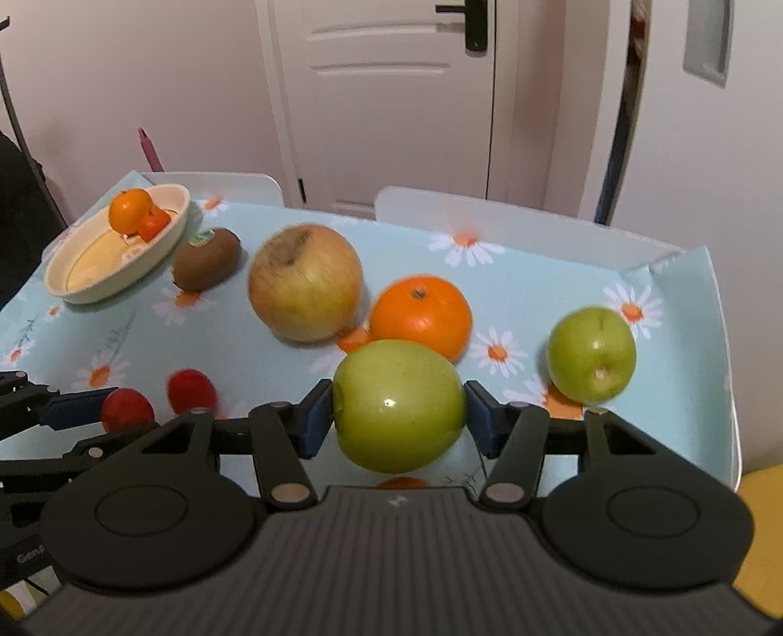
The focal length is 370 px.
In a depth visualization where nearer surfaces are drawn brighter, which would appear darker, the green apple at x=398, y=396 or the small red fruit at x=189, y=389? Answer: the small red fruit
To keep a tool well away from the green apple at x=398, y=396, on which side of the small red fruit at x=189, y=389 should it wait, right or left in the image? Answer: left
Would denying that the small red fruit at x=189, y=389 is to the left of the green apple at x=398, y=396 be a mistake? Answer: yes
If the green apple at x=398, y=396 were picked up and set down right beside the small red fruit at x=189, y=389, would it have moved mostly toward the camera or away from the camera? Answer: away from the camera
